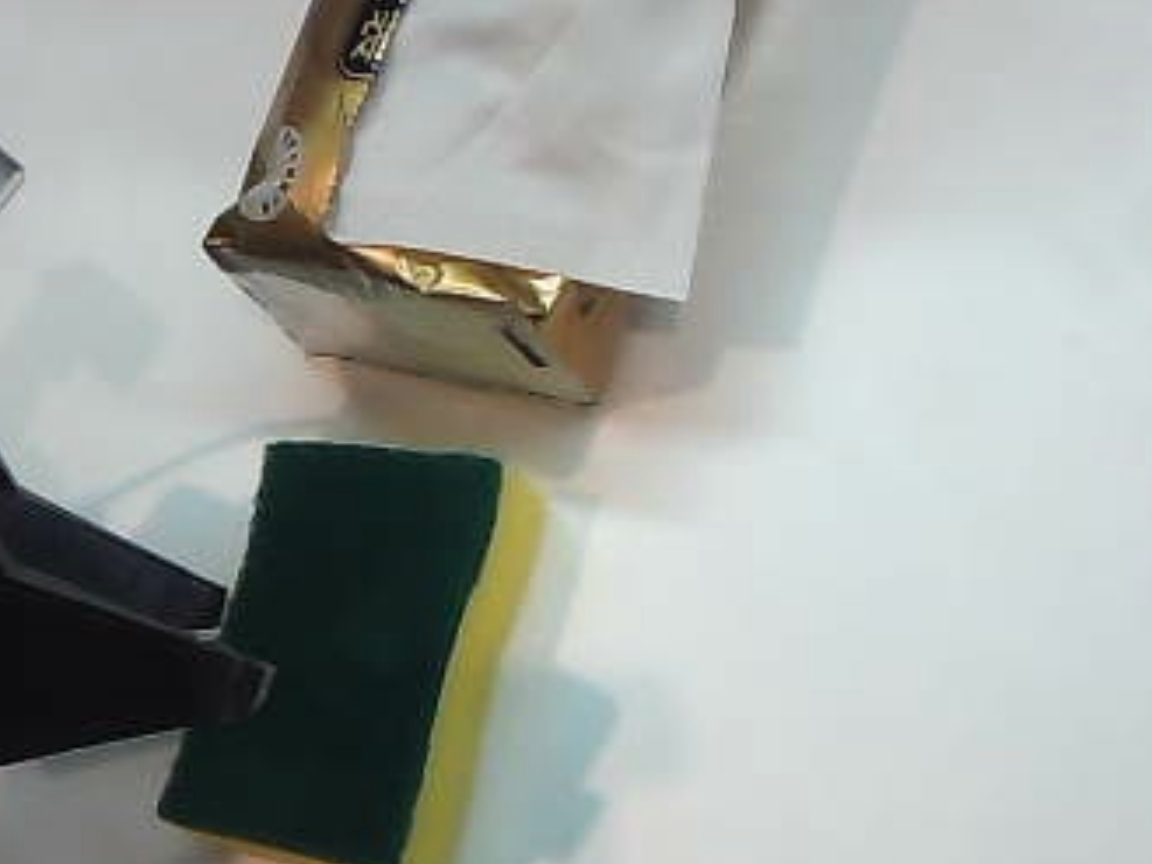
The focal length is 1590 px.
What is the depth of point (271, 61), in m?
0.491
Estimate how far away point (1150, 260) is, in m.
0.355
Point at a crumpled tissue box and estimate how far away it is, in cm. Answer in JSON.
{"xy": [491, 120], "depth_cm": 37.1}
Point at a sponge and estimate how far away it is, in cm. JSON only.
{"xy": [351, 662], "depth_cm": 38.1}
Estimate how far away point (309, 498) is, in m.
0.400
